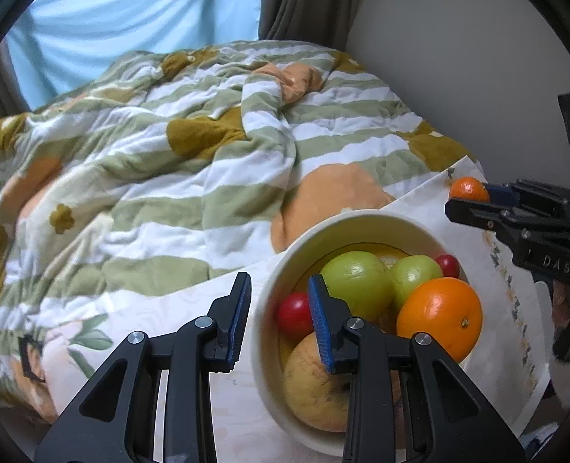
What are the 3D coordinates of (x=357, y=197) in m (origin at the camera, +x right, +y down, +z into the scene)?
(0.131, -0.060, 0.396)

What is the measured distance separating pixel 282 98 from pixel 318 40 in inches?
31.28

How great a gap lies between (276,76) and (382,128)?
0.338m

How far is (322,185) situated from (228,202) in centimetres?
17.3

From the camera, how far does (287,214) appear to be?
1.285 ft

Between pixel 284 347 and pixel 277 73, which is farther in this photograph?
pixel 277 73

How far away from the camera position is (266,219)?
1.178ft

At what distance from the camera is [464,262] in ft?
0.696

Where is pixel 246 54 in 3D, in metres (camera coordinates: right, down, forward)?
(-0.137, -0.632, 0.633)

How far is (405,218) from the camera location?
18.0 cm

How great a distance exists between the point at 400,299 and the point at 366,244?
0.208ft

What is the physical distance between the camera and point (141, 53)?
58.7cm

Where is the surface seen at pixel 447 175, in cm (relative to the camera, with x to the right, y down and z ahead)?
(24.2, -8.1, 27.2)

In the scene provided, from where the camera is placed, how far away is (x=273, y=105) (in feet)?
1.582

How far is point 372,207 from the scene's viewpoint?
15.43 inches

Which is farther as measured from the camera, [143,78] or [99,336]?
[143,78]

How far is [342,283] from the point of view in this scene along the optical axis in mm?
134

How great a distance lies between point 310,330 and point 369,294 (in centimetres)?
4.4

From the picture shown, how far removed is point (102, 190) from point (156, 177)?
4.97 inches

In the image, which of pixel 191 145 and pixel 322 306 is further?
pixel 191 145

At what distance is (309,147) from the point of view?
505mm

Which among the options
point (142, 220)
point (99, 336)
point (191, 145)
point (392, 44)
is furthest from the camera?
point (392, 44)

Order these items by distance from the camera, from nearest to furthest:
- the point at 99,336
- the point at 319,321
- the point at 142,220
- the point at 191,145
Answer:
the point at 319,321
the point at 99,336
the point at 142,220
the point at 191,145
